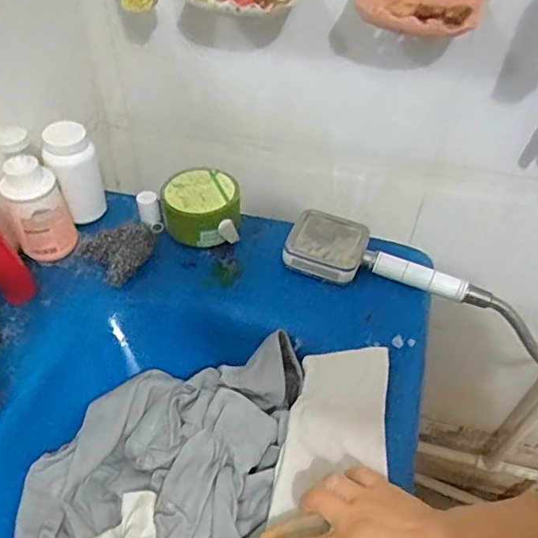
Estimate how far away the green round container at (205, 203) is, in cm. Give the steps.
Edge pixels: (161, 206), (240, 206)
Actual size ≈ 10.7 cm
Size in pixels = 240 - 161 = 79 px
Focal length ≈ 540 px
Depth = focal length × actual size / size in pixels = 540 × 10.7 / 79 = 73.1 cm
